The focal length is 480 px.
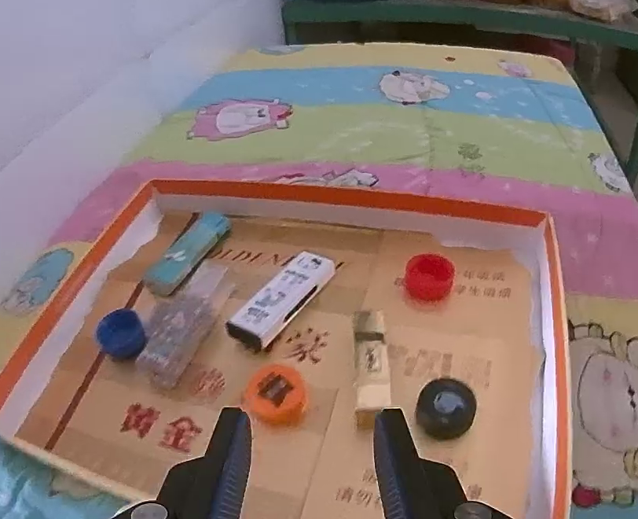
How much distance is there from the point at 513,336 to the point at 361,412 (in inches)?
4.06

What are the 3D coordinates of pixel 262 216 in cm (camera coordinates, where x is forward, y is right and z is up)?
(36.2, -4.3, 3.2)

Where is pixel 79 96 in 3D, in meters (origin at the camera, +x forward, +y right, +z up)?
(0.419, -0.234, 0.164)

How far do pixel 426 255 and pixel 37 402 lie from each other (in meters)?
0.262

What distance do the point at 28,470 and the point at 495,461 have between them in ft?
0.817

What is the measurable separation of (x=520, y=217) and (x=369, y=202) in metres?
0.103

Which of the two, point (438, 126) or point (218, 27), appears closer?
point (438, 126)

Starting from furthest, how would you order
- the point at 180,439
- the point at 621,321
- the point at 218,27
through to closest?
the point at 218,27 → the point at 621,321 → the point at 180,439

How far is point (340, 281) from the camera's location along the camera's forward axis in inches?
11.98

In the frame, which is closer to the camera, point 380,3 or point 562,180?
point 562,180

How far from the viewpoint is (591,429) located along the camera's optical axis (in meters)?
0.213

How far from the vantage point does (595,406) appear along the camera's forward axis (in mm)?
223

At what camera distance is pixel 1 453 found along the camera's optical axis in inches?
8.88

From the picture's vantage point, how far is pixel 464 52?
642 mm

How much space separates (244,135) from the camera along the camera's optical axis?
1.584 ft

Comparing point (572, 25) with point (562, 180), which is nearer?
point (562, 180)

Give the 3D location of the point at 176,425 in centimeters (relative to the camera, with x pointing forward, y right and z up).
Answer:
(23.8, -7.6, -8.7)

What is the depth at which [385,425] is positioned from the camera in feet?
0.353

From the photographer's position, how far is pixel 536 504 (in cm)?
18.4

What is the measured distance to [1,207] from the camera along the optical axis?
0.340m

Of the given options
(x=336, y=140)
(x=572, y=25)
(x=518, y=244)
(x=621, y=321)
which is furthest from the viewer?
(x=572, y=25)

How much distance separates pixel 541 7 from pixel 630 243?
77.2cm

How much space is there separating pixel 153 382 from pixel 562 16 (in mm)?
970
